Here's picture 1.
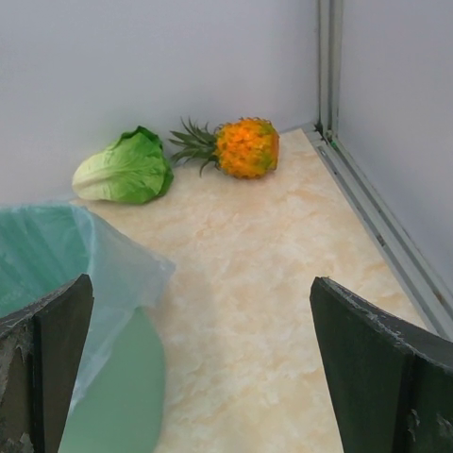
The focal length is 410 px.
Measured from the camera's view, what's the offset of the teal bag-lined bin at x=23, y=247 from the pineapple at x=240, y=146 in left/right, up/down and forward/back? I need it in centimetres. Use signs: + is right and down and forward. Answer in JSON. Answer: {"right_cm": -24, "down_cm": 15, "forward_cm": -24}
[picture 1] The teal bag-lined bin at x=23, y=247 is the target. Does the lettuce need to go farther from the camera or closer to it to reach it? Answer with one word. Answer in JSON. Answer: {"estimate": "closer"}
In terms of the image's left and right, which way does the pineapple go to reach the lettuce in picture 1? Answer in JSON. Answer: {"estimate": "left"}
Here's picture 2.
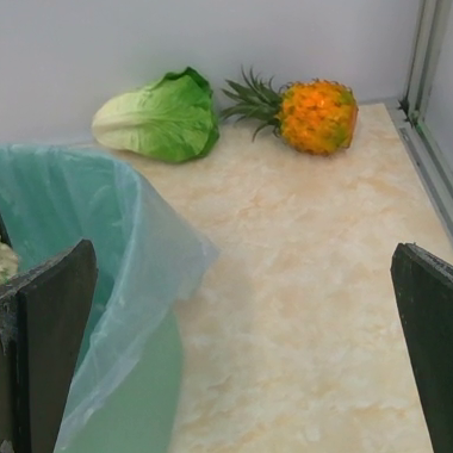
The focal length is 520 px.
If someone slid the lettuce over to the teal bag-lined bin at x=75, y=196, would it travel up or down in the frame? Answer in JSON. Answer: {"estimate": "down"}
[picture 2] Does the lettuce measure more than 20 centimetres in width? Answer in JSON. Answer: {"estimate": false}
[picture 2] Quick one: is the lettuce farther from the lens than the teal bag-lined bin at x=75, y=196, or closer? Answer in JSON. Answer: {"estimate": "farther"}
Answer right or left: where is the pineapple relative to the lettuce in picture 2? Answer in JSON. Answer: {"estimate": "right"}
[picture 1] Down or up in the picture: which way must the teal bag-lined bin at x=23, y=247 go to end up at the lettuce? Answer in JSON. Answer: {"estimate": "up"}
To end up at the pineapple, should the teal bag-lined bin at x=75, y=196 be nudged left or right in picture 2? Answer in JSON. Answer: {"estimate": "right"}
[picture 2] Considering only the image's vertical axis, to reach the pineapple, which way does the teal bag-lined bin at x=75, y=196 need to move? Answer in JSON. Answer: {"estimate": "up"}
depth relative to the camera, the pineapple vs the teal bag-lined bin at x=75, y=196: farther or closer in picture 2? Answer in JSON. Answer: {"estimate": "farther"}
